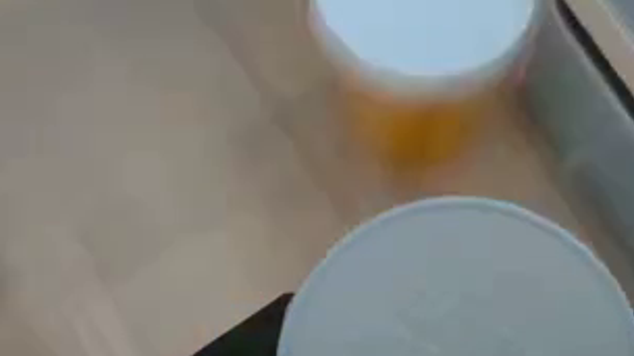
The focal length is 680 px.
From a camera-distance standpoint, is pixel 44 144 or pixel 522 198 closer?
pixel 522 198

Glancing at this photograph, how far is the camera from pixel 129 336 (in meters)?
0.196

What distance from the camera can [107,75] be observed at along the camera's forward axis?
8.52 inches

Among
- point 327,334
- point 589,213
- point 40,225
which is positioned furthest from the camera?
point 40,225

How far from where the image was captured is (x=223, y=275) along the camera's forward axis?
196mm

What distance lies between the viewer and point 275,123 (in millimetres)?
204

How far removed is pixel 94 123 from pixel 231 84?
0.043 m

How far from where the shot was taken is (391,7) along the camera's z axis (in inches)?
5.20

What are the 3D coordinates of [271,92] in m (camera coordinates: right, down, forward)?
(-0.013, -0.025, 0.207)

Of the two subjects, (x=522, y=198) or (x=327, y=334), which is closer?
(x=327, y=334)

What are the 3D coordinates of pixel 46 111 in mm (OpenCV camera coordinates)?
(-82, -20, 216)

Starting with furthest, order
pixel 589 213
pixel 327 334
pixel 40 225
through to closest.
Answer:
pixel 40 225 > pixel 589 213 > pixel 327 334

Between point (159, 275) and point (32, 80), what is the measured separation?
7.5 cm

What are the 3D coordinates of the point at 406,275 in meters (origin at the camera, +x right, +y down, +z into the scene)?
(0.011, 0.012, 0.080)

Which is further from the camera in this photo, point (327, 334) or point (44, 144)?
point (44, 144)

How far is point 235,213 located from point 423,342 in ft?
0.417

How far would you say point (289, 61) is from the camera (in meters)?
0.209

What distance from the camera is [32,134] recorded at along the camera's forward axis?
0.706ft

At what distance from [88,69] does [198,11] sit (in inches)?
1.51

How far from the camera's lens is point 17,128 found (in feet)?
0.710

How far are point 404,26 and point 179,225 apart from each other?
0.100 m

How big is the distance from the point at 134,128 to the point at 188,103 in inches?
0.70

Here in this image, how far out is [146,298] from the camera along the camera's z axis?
19.8 centimetres
